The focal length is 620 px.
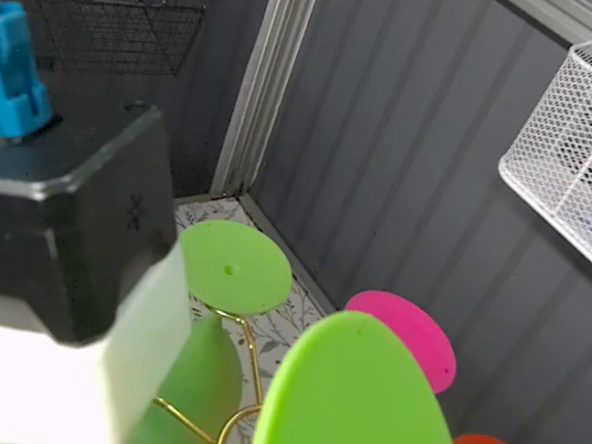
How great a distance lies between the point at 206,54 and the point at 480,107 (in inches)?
14.93

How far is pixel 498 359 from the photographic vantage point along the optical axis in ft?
2.224

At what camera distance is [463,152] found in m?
0.677

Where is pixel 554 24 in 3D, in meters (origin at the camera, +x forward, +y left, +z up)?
(0.549, -0.236, 0.170)

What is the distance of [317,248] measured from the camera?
0.896 meters

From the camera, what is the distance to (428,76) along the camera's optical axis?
69.9 cm

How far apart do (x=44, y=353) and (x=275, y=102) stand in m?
0.852

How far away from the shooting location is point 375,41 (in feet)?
2.475

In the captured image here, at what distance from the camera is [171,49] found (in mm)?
747

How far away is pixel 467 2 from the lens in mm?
645

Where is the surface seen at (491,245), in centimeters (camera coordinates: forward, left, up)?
(66.5, -21.2, -2.3)

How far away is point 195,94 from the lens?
865mm

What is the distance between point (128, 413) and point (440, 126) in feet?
2.111

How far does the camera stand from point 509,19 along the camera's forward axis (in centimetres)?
61.0

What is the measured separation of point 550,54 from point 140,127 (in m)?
0.575

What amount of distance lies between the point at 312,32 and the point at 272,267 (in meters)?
0.530

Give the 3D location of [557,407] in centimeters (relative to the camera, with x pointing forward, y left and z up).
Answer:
(62.9, -26.7, -17.7)
